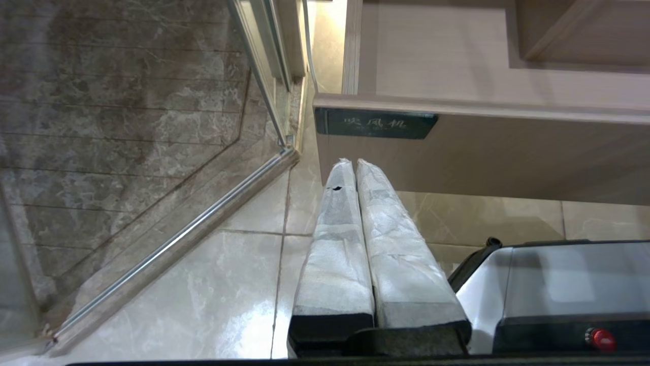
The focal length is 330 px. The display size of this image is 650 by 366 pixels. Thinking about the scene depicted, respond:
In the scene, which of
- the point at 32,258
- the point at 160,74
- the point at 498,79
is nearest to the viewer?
the point at 498,79

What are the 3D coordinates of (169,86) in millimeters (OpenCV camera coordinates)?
(-312, -204, 673)

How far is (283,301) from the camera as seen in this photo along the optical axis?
57.6 cm

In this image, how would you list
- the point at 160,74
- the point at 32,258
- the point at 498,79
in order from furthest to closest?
the point at 160,74 > the point at 32,258 > the point at 498,79

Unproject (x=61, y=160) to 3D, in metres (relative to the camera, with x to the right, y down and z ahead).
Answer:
(-0.493, -0.049, 0.621)

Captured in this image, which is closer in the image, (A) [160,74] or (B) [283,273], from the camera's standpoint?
(B) [283,273]

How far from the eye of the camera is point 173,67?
2.251 ft

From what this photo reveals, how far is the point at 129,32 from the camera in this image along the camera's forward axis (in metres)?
0.707

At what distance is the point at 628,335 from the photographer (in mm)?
384

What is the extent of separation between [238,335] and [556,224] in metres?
0.613

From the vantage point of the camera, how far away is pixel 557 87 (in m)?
0.445

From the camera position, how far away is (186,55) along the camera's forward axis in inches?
27.36

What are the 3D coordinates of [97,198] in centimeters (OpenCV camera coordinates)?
(-41.1, 2.2, 60.2)

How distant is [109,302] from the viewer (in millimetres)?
547

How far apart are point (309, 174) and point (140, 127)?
0.343 m

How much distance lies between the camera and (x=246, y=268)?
59.0 cm

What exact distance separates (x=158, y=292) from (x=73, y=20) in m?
0.615

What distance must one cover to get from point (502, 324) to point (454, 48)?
1.188ft

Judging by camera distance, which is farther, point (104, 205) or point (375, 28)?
point (104, 205)

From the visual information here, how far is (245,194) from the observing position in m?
0.604

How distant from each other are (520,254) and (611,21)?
294mm

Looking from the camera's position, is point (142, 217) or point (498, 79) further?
point (142, 217)

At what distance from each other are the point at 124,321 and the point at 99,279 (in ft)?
0.271
